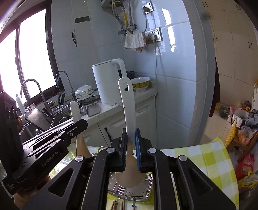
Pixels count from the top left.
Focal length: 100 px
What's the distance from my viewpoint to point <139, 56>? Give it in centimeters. approximately 68.0 cm
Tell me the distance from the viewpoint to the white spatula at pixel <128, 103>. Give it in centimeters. approximately 10.8 cm
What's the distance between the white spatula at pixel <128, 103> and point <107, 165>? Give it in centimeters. approximately 6.6 cm
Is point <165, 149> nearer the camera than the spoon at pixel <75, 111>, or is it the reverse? the spoon at pixel <75, 111>
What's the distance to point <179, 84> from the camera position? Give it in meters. approximately 0.506 m
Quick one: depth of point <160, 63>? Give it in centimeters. approximately 55.2 cm
